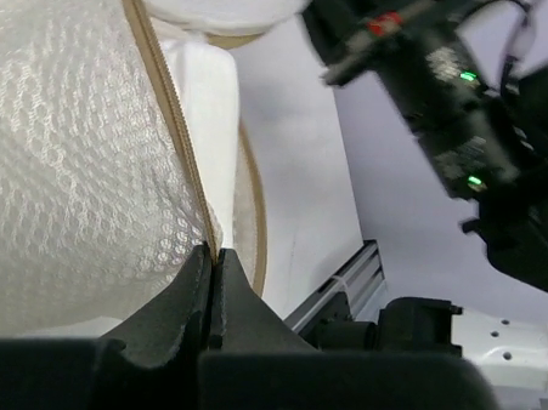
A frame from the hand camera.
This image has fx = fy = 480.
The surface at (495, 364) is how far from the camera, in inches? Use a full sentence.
From the lens, the surface at (495, 364) is about 17.1 inches away.
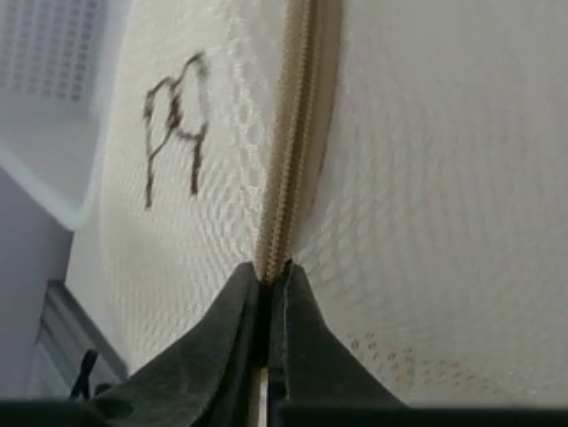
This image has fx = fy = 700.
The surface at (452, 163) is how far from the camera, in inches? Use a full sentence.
From the lens, the surface at (452, 163) is about 6.0 inches away.
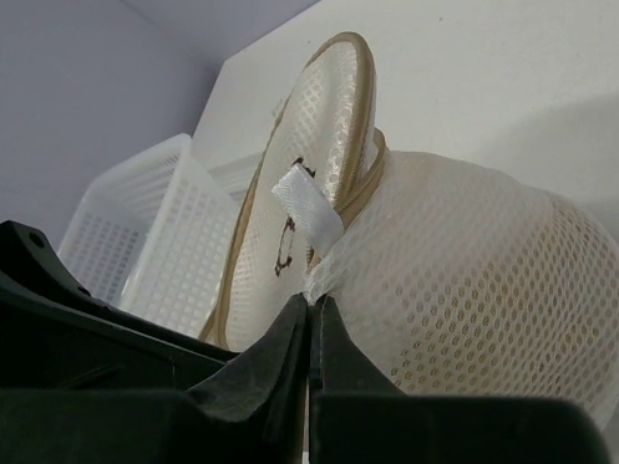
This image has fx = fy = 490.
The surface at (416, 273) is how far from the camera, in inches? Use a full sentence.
From the lens, the surface at (416, 273) is about 5.7 inches away.
